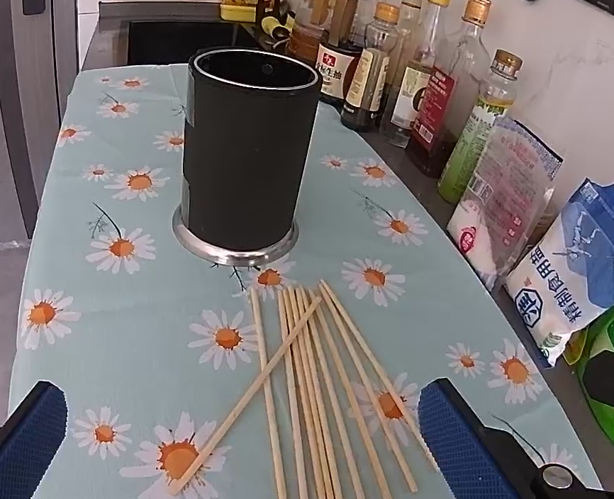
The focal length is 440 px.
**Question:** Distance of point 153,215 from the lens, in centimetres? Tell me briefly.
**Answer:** Seen from the camera, point 153,215 lies at a depth of 41.1 centimetres.

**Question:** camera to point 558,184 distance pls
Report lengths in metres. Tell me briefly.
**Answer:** Measured from the camera, point 558,184 is 0.449 metres away.

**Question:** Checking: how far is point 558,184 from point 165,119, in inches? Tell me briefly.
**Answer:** The segment joining point 558,184 and point 165,119 has a length of 20.3 inches.

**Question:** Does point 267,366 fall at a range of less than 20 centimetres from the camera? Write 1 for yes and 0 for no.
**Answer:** 0

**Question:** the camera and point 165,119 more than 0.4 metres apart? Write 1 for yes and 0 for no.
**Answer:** 1

